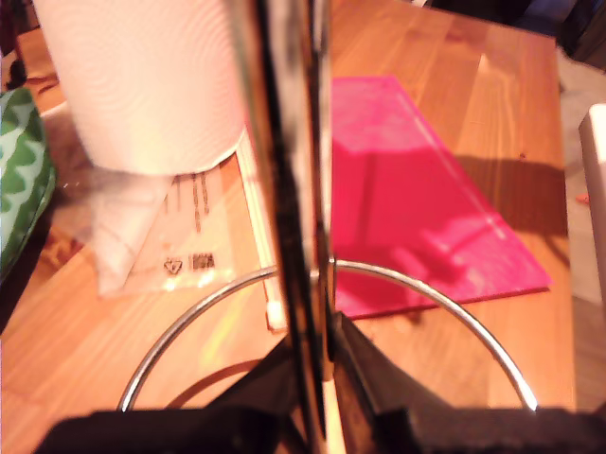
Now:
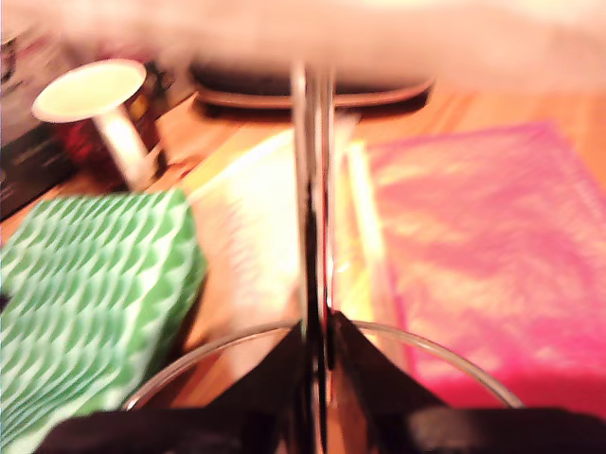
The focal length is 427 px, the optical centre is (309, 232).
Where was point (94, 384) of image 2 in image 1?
out of view
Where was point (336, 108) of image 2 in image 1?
hidden
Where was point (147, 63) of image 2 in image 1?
out of view
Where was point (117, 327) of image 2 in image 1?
out of view
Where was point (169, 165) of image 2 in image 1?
[28, 79]
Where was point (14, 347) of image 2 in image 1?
out of view
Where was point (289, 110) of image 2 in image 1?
hidden
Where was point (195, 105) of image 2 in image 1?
hidden
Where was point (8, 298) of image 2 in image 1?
out of view
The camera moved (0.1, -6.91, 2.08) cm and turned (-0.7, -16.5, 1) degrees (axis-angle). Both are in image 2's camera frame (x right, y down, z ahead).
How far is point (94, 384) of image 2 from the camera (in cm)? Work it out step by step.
In image 1: out of view, so can't triangulate
Depth by eye ≈ 21.0 cm
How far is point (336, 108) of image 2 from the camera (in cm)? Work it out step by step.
In image 1: hidden, so can't triangulate
Depth by eye ≈ 40.2 cm
